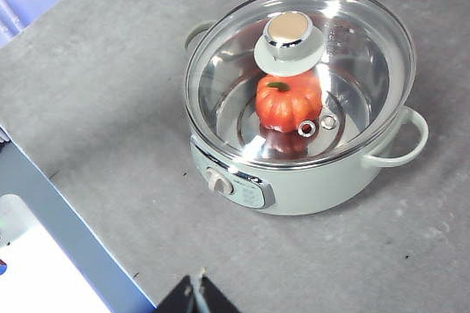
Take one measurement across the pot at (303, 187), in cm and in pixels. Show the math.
Physical span ≈ 22.4 cm
Opposite edges: (189, 119), (412, 88)
Span in the image = √((412 - 189)² + (119 - 88)²) = 225 px
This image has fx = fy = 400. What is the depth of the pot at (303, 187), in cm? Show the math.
Distance = focal length · physical span / span in the image = 400 · 22.4 / 225 = 39.8 cm
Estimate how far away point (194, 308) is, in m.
0.111
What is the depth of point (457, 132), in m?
0.508
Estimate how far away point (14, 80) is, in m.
0.719
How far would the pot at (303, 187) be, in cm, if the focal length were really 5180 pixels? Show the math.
Distance = focal length · physical span / span in the image = 5180 · 22.4 / 225 = 515.7 cm
